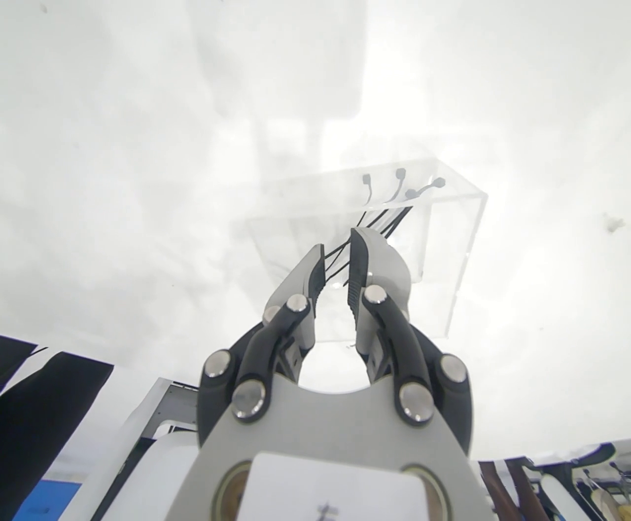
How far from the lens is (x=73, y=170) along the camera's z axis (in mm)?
120

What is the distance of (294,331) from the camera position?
0.078 meters

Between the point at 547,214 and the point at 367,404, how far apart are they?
0.486 feet

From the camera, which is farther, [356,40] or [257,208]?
[257,208]

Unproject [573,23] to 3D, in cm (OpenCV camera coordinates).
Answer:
(9.0, -8.3, 8.2)

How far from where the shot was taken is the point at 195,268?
0.161 metres

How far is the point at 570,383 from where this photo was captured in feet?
0.813

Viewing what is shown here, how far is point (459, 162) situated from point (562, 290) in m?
0.140

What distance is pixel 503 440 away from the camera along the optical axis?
1.227 ft

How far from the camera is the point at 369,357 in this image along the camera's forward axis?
84 millimetres

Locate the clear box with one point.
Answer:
(458, 257)

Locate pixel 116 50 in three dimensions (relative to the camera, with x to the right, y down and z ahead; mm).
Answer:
(-90, -79, 90)

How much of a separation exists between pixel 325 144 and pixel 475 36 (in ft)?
0.233

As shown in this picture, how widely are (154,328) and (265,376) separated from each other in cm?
21.6

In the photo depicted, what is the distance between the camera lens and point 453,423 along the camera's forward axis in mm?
57

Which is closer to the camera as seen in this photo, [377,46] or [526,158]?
[377,46]

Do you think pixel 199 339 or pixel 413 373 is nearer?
pixel 413 373

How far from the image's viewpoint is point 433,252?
0.480 ft
